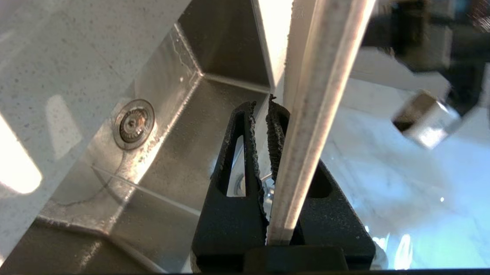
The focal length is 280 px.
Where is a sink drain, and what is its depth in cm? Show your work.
Position in the image: (133, 126)
Edge pixels: (120, 147), (147, 101)
Size in pixels = √((147 - 120)² + (147 - 101)²) = 53 px
True size ≈ 11.5 cm
Depth = focal length · true size / size in pixels = 280 · 11.5 / 53 = 60.8 cm
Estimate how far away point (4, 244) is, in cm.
21.7
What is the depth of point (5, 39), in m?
0.199
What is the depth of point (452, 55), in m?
0.220
